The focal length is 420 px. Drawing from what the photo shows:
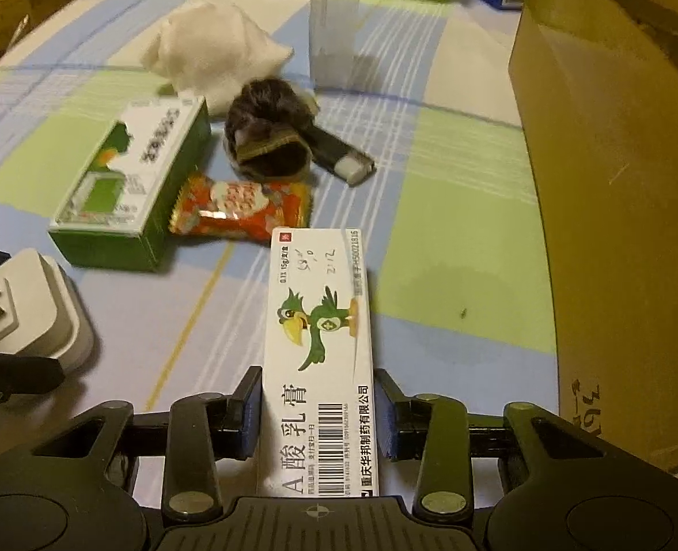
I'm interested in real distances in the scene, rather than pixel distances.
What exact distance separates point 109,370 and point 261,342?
0.073m

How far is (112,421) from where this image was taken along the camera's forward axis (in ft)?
0.253

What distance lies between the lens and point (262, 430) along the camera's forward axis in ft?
0.409

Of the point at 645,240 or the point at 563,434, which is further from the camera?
the point at 645,240

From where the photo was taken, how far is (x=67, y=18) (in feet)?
1.343

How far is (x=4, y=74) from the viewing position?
34.1cm

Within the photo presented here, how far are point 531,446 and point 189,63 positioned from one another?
28.6cm

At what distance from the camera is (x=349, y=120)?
27.9 centimetres

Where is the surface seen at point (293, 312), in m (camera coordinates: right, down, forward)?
(-0.015, 0.013, 0.145)

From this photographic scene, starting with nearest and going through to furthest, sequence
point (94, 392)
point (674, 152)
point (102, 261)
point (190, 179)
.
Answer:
1. point (674, 152)
2. point (94, 392)
3. point (102, 261)
4. point (190, 179)

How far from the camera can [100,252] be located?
0.633 feet

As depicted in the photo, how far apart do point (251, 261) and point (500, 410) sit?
0.137 meters

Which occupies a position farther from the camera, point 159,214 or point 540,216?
point 540,216

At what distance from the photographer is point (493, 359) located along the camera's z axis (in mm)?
187

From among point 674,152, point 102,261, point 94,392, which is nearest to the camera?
point 674,152

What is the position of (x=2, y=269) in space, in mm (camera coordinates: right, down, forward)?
(-163, -3, 163)

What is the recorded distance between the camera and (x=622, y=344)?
0.424 ft

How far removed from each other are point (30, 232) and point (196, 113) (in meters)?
0.128

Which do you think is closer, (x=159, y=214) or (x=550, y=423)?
(x=550, y=423)

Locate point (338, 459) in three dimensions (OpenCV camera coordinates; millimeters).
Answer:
(0, 55, 121)

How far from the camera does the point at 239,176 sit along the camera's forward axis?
24.6 centimetres

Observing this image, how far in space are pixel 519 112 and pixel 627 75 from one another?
170 millimetres

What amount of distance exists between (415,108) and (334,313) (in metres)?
0.204
